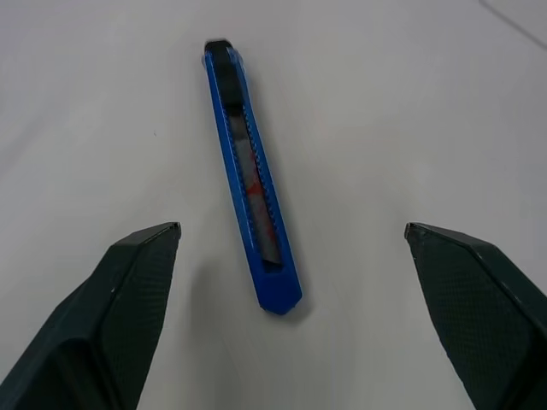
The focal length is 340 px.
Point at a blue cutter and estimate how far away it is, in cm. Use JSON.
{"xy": [270, 260], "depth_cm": 11.1}
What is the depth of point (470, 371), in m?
0.071
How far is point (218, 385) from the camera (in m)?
0.100
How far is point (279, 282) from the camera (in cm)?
10.9
